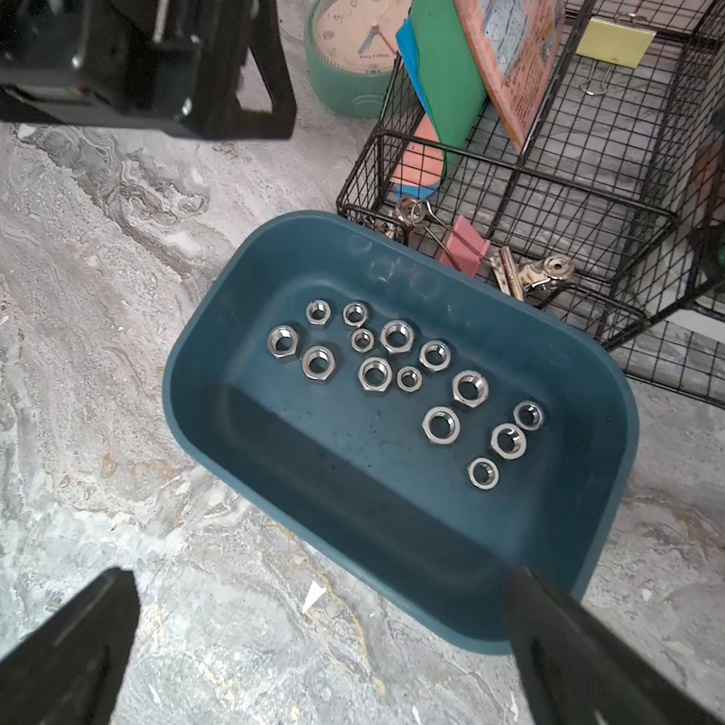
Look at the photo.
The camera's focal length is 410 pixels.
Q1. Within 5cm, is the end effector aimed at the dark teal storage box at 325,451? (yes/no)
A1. no

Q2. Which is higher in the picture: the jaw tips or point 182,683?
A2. the jaw tips

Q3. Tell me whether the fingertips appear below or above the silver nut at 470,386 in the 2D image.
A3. below

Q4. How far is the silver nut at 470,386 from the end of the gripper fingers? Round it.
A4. 22cm

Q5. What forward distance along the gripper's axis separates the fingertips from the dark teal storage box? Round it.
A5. 16cm

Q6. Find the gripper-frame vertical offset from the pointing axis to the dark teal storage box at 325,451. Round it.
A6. 9cm down

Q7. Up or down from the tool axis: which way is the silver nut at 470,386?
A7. down

